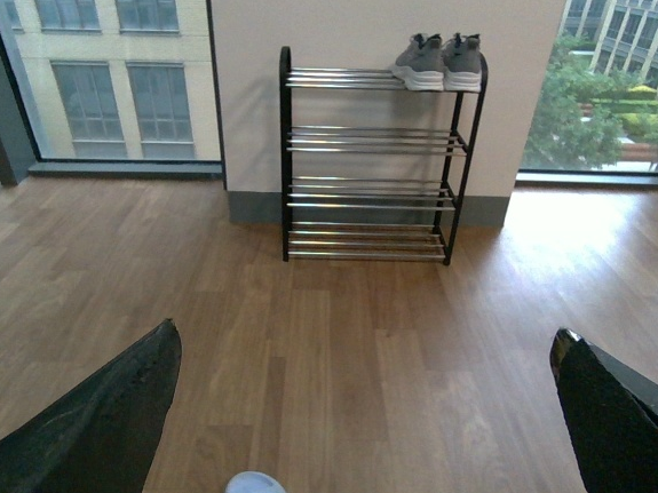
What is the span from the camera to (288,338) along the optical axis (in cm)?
102.7

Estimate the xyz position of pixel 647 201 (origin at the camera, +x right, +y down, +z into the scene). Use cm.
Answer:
(113.0, -15.9, 162.6)

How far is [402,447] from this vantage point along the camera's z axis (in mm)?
808

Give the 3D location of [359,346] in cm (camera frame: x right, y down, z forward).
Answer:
(6.8, 21.9, 101.1)

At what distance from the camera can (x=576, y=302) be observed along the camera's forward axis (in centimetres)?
115.2

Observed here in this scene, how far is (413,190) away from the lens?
1342 mm

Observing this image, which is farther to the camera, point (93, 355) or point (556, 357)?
point (93, 355)

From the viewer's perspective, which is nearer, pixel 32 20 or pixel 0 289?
pixel 0 289

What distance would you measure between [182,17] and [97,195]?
0.68 metres

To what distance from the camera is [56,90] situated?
163.5cm

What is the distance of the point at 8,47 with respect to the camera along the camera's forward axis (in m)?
1.54

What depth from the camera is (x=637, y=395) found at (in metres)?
0.08

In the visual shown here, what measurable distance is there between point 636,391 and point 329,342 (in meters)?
0.96

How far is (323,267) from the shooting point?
4.118 feet

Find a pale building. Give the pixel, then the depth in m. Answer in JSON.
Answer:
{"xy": [104, 30], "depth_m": 1.540}

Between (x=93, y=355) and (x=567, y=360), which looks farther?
(x=93, y=355)

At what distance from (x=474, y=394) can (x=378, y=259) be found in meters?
0.48

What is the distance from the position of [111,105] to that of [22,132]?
35.5 centimetres
